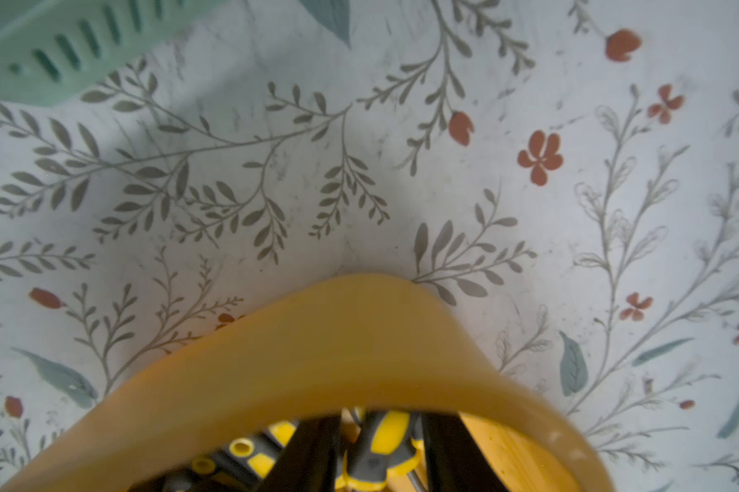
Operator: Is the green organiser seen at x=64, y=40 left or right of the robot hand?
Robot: left
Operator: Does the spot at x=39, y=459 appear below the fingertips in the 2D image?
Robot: yes
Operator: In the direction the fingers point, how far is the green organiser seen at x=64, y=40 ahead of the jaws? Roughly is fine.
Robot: 32 mm
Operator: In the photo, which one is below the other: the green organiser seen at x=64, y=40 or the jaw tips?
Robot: the jaw tips
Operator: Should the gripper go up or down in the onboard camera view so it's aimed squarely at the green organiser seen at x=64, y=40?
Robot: up
